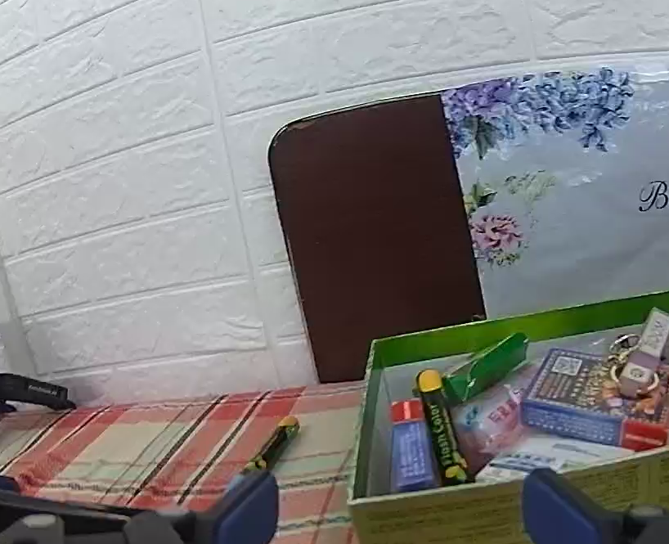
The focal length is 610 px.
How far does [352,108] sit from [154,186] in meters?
0.214

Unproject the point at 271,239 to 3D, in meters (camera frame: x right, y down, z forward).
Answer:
(-0.061, -0.032, 0.582)

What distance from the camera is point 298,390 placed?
57.2 cm

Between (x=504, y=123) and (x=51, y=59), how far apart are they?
473mm

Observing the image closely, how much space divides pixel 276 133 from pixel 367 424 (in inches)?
12.27

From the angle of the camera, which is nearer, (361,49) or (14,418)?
(361,49)

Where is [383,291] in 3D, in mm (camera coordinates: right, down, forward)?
(44, 18, 551)

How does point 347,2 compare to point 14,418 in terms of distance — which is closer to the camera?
point 347,2

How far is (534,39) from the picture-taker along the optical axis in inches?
19.42

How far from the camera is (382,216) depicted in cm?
53.6

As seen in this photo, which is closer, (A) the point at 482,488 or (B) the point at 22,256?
(A) the point at 482,488

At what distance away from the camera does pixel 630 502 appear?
0.235 metres

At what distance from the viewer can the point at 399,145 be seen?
52.0 centimetres

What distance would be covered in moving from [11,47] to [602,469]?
0.693m

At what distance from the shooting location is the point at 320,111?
546 millimetres

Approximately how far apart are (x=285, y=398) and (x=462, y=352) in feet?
0.634

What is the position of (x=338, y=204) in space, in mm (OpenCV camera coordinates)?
(3, -61, 545)

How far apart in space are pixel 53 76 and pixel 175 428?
1.288ft

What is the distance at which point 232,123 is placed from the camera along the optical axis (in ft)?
1.851

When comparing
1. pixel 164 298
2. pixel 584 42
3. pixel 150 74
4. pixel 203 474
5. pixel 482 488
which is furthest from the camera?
pixel 164 298

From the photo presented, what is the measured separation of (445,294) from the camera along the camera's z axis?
21.14 inches

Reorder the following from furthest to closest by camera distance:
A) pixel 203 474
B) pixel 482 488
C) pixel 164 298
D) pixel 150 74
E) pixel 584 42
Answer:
pixel 164 298 → pixel 150 74 → pixel 584 42 → pixel 203 474 → pixel 482 488

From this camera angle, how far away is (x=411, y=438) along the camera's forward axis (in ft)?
1.018
